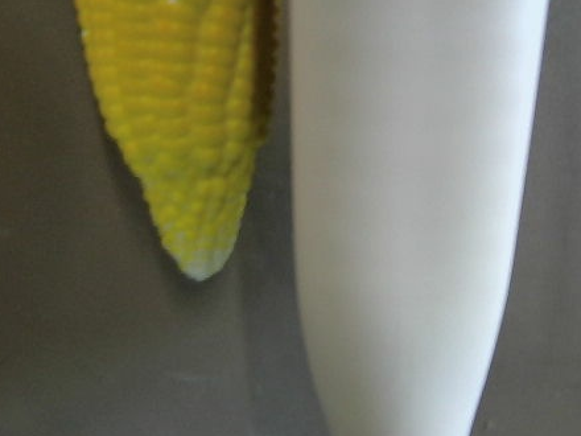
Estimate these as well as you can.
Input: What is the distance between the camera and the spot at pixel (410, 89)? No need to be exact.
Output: Approximately 9 cm.
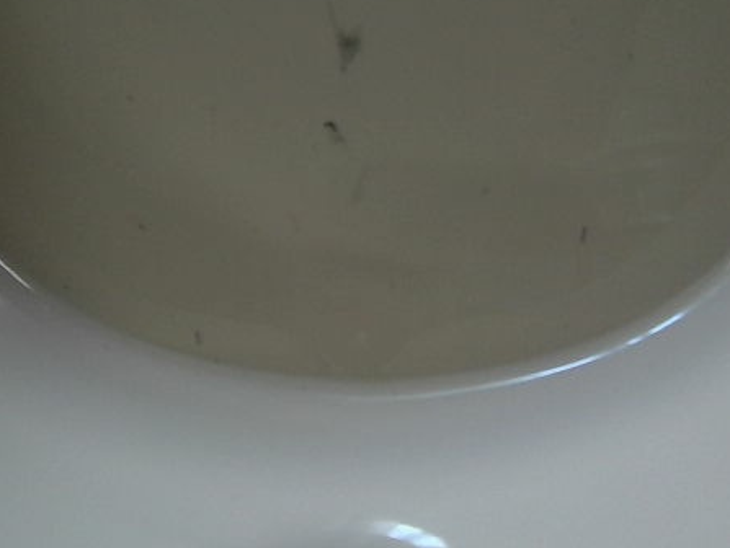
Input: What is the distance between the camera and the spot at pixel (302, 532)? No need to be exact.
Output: Approximately 13 cm.
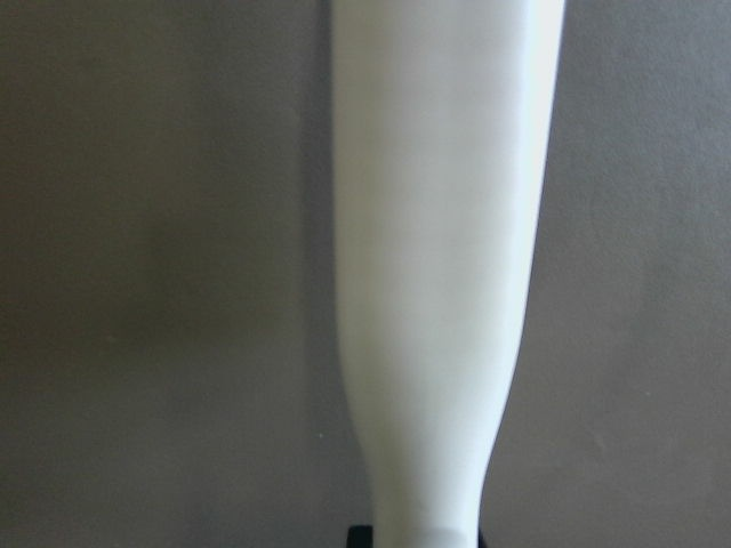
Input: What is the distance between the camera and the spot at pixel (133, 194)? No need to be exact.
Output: Approximately 18 cm.
